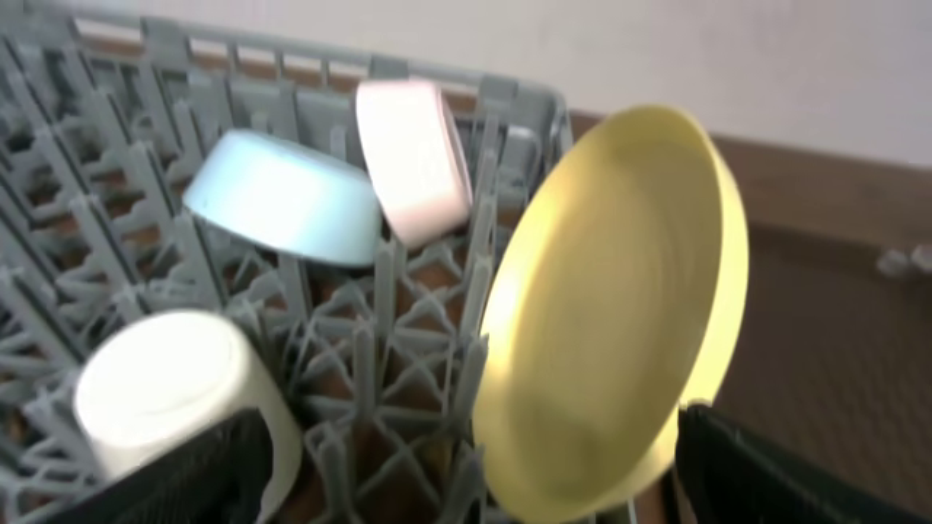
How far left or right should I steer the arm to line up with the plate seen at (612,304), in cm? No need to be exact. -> 7 right
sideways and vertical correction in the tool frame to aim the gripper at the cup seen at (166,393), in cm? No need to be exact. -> 10 left and 4 down
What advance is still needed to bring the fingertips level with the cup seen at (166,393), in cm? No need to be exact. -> 6
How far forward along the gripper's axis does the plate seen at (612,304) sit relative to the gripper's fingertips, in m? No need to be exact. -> 0.12
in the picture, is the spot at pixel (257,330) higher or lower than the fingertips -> higher
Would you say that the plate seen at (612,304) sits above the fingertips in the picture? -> yes
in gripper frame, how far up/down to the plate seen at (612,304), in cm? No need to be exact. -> 4 down
